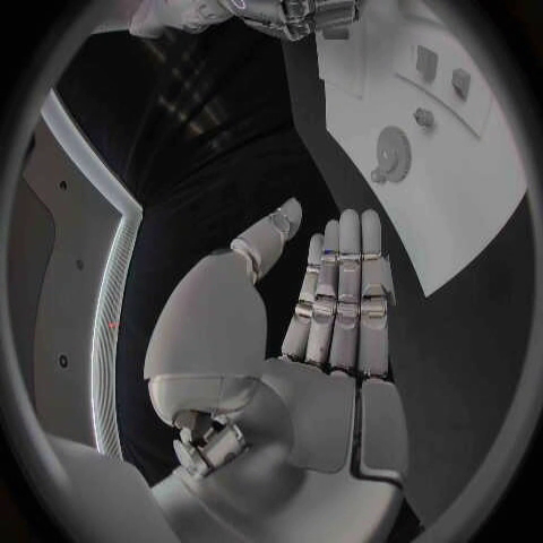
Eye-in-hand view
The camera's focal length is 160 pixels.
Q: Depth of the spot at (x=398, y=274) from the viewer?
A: around 22.3 centimeters
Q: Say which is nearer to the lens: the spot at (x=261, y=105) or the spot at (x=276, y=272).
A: the spot at (x=276, y=272)
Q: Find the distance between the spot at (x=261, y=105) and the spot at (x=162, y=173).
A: around 99.7 centimeters
